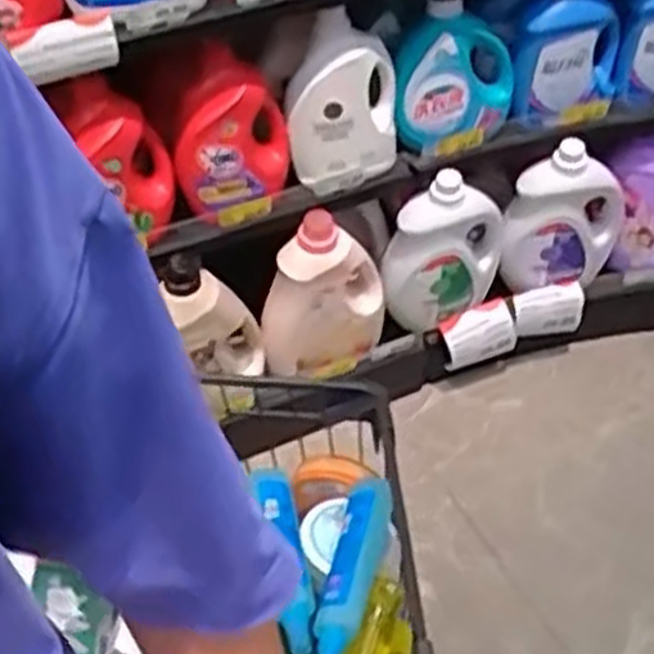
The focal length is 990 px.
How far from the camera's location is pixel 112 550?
0.418 m

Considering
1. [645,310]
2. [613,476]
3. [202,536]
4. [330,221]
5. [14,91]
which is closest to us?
[14,91]

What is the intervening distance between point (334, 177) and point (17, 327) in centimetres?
135.2

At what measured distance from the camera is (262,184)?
1.606 metres

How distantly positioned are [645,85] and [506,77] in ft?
1.002

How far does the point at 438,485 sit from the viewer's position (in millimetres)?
1879

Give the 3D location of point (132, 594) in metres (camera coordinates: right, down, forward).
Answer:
(-0.085, 0.116, 0.438)

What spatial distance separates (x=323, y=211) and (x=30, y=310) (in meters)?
1.303

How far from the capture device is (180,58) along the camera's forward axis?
59.37 inches

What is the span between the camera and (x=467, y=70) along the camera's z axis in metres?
1.637

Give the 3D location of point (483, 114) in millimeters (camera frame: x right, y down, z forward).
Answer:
(268, -362, 1668)

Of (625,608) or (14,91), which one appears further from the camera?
(625,608)

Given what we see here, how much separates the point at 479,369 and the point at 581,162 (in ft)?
1.560

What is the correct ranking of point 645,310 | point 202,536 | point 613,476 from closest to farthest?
point 202,536 → point 613,476 → point 645,310

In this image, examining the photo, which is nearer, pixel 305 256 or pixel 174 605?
pixel 174 605

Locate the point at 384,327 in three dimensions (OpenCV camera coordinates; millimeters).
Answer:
(112, -1, 1916)

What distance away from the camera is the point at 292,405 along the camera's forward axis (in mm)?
1029

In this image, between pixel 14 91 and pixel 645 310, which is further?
pixel 645 310

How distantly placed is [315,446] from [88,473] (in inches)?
25.75

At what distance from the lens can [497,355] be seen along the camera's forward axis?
6.523 ft

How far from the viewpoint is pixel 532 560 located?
1.774m

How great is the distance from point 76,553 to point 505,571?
4.759 feet

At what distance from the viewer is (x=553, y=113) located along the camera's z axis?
5.716 ft
